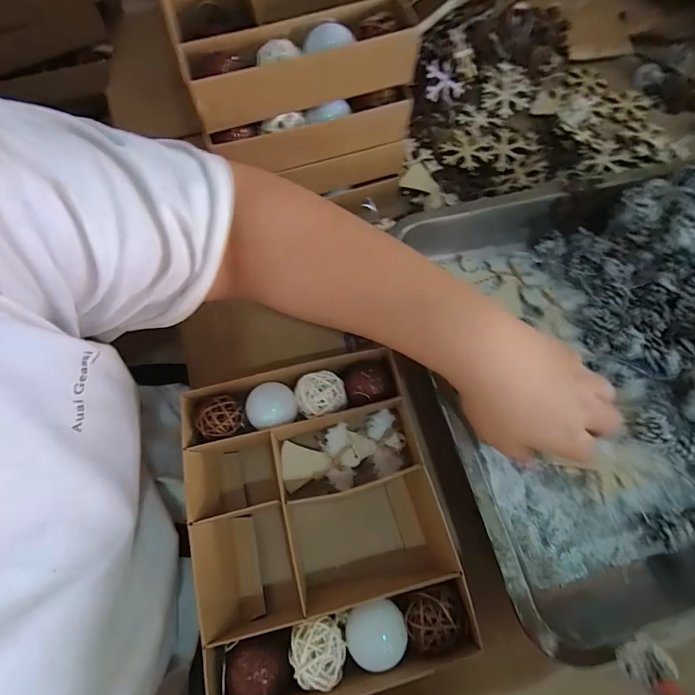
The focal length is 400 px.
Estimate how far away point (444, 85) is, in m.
0.458
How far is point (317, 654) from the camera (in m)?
0.236
